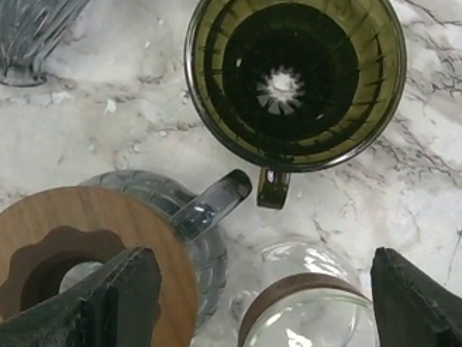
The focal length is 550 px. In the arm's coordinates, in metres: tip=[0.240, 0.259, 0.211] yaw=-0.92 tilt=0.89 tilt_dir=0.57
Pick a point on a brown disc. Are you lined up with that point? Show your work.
Brown disc: pixel (58, 229)
Spot straight below the gripper: (246, 228)
Gap right in the picture ~ -0.081 m
Gap up in the picture ~ 0.006 m
Picture right, in the arm's axes = (cos(yaw), sin(yaw)) = (cos(-0.92), sin(-0.92)) = (0.606, -0.796)
Picture up, in the arm's axes = (-sin(yaw), cos(yaw)) = (0.796, 0.606)
Move = gap right * picture right + gap up * picture up = -0.081 * (0.606, -0.796) + 0.006 * (0.796, 0.606) = (-0.044, 0.068) m
Target = tip + move = (0.240, 0.259) + (-0.044, 0.068) = (0.196, 0.327) m
Distance to move = sqrt((-0.044)**2 + 0.068**2) = 0.081 m
Lined up (within 0.02 m)? 0.081 >= 0.02, so no
